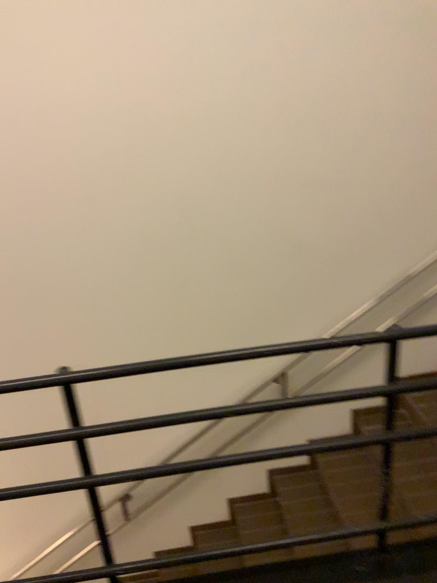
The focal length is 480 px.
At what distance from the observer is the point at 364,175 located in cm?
244

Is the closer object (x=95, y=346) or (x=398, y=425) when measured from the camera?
(x=398, y=425)

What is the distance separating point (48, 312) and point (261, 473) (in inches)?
66.3

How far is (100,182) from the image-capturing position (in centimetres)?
230

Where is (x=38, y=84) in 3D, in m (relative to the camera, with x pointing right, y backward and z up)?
(-0.78, -2.11, 0.88)

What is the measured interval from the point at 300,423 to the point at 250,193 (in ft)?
5.16

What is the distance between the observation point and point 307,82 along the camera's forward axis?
2234 mm

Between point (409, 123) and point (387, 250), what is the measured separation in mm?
660

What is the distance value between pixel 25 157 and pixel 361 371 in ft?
6.57

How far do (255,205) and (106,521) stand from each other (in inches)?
88.4

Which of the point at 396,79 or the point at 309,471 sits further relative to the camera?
the point at 309,471

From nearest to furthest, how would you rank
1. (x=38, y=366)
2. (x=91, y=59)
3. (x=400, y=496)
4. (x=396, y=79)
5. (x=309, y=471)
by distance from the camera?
(x=91, y=59), (x=396, y=79), (x=400, y=496), (x=38, y=366), (x=309, y=471)

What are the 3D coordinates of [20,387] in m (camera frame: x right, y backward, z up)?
(-0.54, -1.33, -0.28)

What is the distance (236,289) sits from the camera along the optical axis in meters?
2.60

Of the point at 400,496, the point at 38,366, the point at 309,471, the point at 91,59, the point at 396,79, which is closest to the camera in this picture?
the point at 91,59

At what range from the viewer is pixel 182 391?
9.10 ft

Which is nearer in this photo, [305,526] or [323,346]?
[323,346]

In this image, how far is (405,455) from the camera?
96.6 inches

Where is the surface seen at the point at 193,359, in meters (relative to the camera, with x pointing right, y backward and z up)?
(-0.06, -1.28, -0.20)

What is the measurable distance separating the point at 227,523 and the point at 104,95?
2665 millimetres

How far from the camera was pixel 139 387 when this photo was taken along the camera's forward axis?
2785mm

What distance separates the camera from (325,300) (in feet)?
8.87

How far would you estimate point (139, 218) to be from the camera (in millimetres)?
2393
